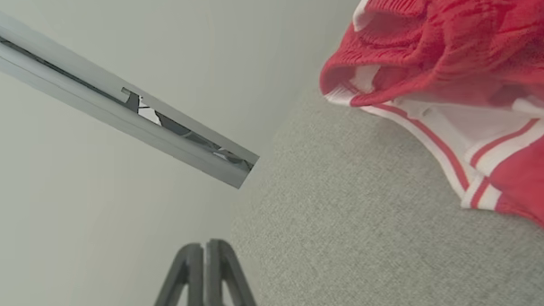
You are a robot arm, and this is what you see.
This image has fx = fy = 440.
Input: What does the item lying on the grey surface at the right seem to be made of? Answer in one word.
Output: Fabric
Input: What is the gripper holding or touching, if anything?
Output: The gripper doesn't appear to be holding or touching anything.
Input: the depth at the garment at (532, 27)? (Unit: millimeters) A rough figure will do.
Output: Approximately 179 millimeters.
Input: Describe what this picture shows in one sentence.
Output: A red and white garment lies on a speckled grey surface beside pale panels with a long slot, with the dark tips of a gripper at the bottom edge.
Input: Give the 3D distance separating the surface at (392, 205) and the garment at (532, 27). (Unit: millimeters) A rough figure will do.
Output: Approximately 108 millimeters.
